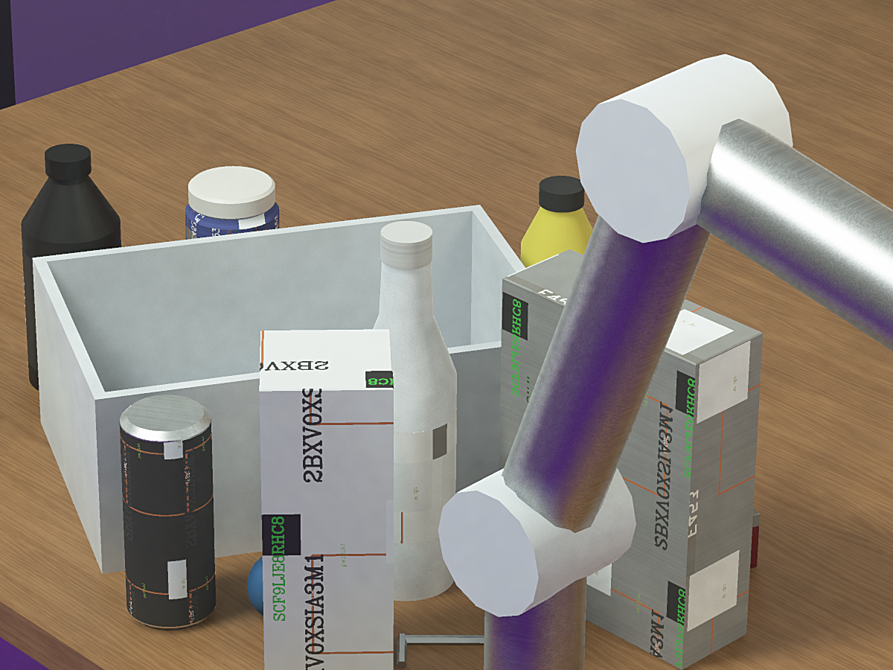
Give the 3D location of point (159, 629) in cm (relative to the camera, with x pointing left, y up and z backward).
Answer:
(17.0, -17.4, -208.0)

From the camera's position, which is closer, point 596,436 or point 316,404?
point 596,436

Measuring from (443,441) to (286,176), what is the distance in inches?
24.55

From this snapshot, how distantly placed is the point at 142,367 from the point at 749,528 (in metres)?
0.464

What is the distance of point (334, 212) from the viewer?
102.39 inches

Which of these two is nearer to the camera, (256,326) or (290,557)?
(290,557)

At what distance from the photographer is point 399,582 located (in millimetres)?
2106

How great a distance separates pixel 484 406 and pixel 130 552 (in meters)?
0.246

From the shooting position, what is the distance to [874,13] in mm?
2960

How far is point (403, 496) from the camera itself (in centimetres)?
207.9

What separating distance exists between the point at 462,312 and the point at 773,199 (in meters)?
0.732

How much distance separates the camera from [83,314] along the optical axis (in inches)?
89.49

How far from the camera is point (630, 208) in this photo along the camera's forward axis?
5.514 feet

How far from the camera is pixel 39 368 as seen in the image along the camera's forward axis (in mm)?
2282

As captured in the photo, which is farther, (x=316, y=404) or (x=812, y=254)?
(x=316, y=404)

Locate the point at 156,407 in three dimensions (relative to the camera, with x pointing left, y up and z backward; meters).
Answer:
(0.169, -0.042, -2.045)

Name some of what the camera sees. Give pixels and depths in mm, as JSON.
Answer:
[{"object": "can", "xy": [168, 511], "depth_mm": 2039}, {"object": "bottle", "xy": [417, 411], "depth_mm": 2054}]

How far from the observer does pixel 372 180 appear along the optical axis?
265.2cm
